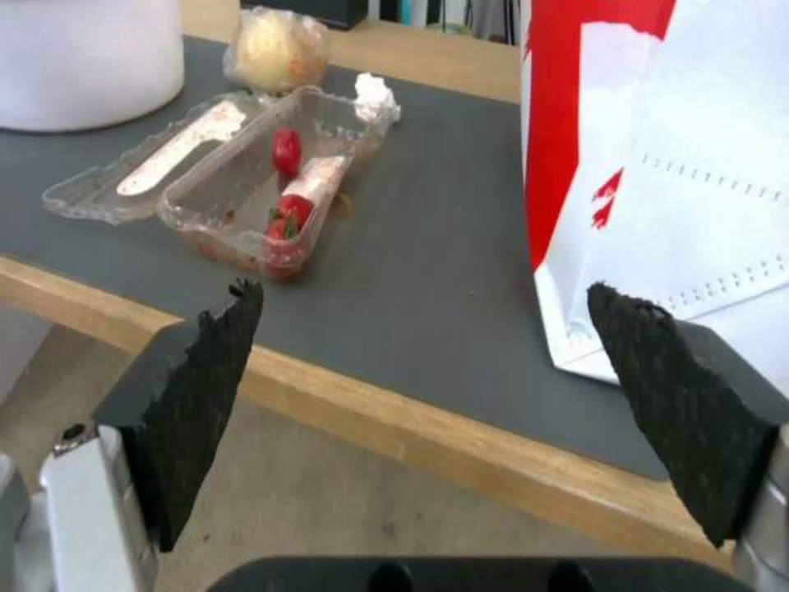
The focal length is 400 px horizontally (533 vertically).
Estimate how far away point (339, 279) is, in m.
0.27
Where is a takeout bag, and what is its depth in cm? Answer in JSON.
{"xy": [657, 164], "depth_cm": 17.5}
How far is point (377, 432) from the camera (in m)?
0.21
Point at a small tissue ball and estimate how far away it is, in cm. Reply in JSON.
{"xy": [376, 94], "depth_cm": 41.3}
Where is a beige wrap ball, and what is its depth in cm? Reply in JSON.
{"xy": [275, 52], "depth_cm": 42.5}
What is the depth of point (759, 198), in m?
0.16
